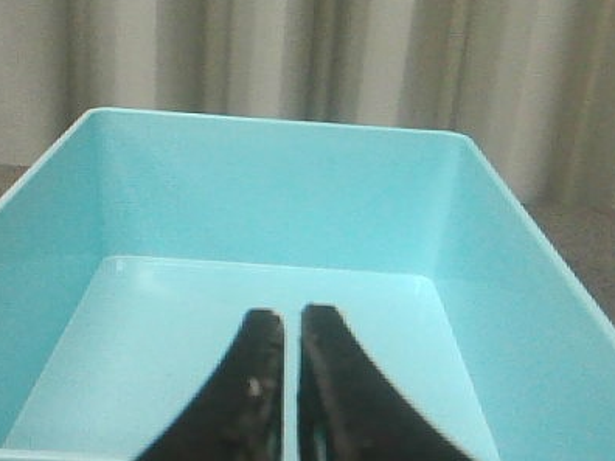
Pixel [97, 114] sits 18.4 in from the camera.
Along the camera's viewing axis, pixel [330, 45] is 25.3 in out.
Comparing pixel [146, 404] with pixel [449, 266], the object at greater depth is pixel [449, 266].
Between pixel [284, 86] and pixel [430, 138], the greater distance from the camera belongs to pixel [284, 86].
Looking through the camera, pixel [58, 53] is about 24.1 in away.
